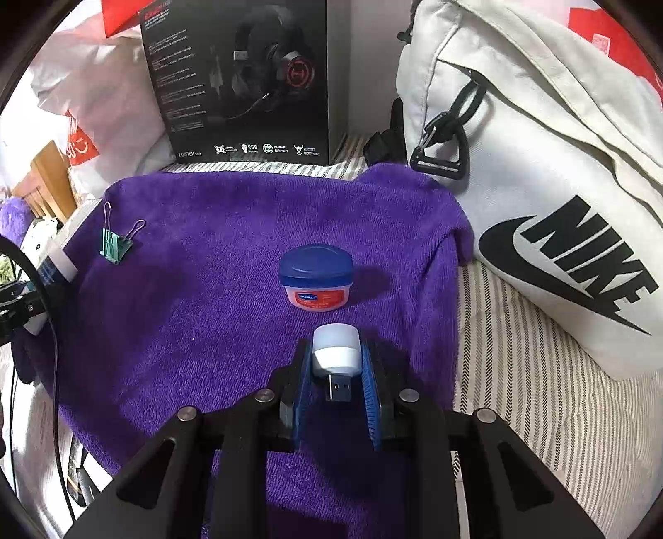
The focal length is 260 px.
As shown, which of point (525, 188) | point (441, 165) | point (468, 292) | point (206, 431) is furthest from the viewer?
point (468, 292)

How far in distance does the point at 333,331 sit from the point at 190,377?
0.086m

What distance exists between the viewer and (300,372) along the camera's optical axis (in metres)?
0.088

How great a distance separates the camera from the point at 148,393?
109 mm

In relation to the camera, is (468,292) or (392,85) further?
(392,85)

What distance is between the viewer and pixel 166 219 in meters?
0.191

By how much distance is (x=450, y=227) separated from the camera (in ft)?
0.419

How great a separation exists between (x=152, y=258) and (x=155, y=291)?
0.125 ft

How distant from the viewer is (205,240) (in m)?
0.176

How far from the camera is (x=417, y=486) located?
0.042 m

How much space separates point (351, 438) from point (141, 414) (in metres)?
0.122

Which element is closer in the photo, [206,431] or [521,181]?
[206,431]

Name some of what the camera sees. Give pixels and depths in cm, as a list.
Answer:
- purple fleece towel (232, 257): 16.5 cm
- Nike bag (535, 174): 9.0 cm

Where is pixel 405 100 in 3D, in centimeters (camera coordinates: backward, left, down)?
(-13.8, -4.8, -12.5)

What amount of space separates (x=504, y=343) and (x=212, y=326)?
18.0 cm

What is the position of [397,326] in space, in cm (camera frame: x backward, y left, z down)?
(-13.5, -3.3, 2.4)

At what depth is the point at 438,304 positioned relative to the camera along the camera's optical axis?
115mm

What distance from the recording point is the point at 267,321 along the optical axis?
0.455ft
